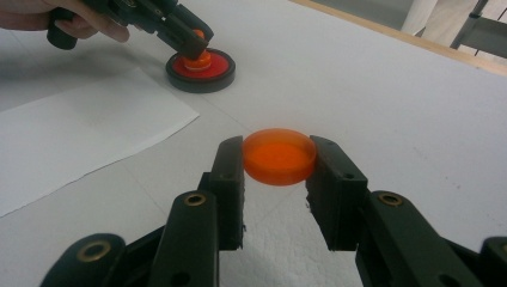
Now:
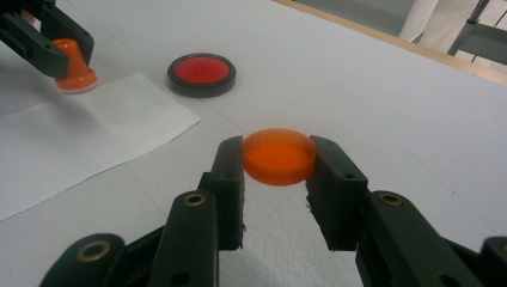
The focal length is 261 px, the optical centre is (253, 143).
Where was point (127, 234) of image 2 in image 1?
[127, 234]
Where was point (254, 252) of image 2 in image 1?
[254, 250]
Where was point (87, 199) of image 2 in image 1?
[85, 196]
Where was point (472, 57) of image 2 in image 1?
[475, 51]
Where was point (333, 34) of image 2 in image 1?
[334, 27]
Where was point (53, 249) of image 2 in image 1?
[49, 247]
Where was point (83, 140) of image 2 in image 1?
[80, 136]
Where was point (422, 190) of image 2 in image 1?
[426, 186]
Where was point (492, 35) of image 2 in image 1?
[494, 29]
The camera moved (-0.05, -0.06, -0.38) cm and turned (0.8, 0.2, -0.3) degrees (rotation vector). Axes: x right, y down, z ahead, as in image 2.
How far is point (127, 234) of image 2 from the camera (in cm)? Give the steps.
In image 1: (127, 234)
Lens distortion: small
Corrected for the turn = (127, 234) rotated by (-0.8, -0.2, 0.3) degrees = (125, 238)
Disparity in y = 238 - 234 = 4 px, too small to triangulate
Depth: about 15.1 cm
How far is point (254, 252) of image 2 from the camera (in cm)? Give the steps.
In image 1: (254, 250)
Lens distortion: small
Corrected for the turn = (254, 250) rotated by (-0.8, -0.2, 0.3) degrees = (253, 254)
Disparity in y = 254 - 252 = 2 px, too small to triangulate
Depth: about 14.8 cm
